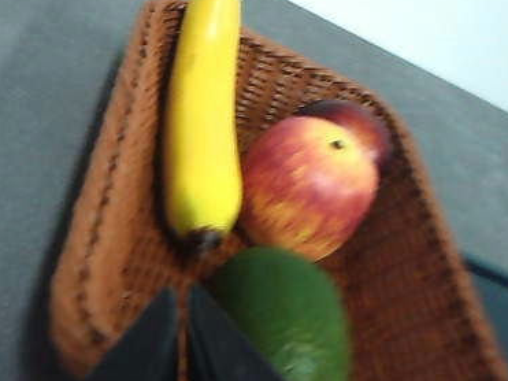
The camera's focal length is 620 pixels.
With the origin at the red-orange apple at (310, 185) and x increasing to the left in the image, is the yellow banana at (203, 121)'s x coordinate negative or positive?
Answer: positive
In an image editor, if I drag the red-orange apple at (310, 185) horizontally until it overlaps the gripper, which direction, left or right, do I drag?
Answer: left
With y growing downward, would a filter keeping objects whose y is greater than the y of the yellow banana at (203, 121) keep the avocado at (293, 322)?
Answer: yes
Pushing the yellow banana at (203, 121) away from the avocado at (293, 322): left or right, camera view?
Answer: left
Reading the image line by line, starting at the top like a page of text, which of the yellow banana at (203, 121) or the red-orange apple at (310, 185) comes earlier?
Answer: the yellow banana
